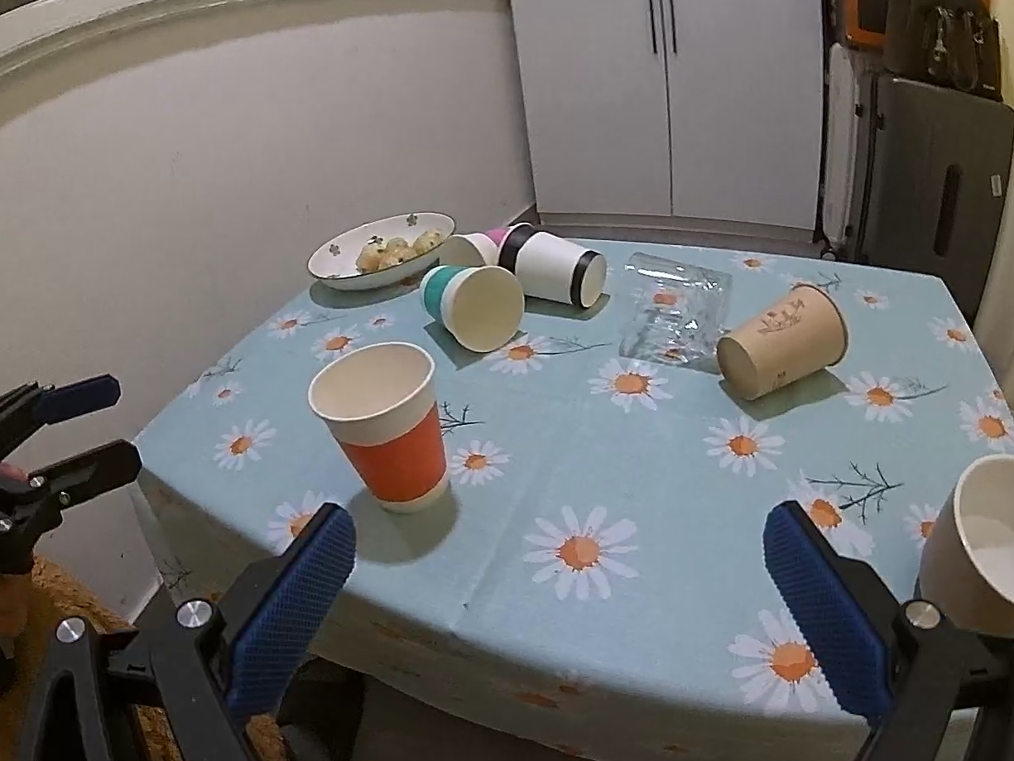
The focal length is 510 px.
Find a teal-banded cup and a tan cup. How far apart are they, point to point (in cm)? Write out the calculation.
Teal-banded cup: pixel (477, 303), depth ≈ 42.5 cm
Tan cup: pixel (799, 337), depth ≈ 33.1 cm
Difference across the image ≈ 24.1 cm
Depth difference = 42.5 - 33.1 = 9.4 cm
Total distance = √(difference across the image² + depth difference²) = √(24.1² + 9.4²) = 25.9 cm
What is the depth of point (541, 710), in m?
0.271
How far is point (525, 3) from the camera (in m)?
1.362
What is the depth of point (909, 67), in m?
0.766
